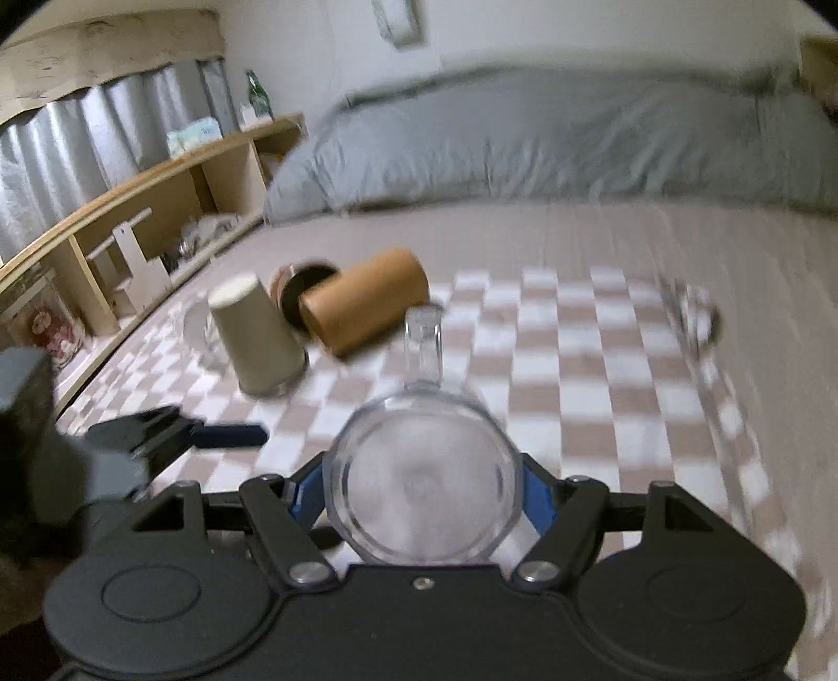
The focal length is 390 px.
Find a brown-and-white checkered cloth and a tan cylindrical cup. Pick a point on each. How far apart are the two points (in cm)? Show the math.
Brown-and-white checkered cloth: pixel (601, 374), depth ≈ 28.9 cm
Tan cylindrical cup: pixel (362, 301), depth ≈ 35.5 cm
Difference across the image ≈ 20.9 cm
Depth difference = 35.5 − 28.9 = 6.6 cm
Total distance = √(difference across the image² + depth difference²) = √(20.9² + 6.6²) = 21.9 cm
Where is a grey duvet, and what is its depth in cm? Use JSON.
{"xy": [502, 133], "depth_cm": 83.3}
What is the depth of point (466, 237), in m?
0.743
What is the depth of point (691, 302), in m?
0.411
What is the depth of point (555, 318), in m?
0.354
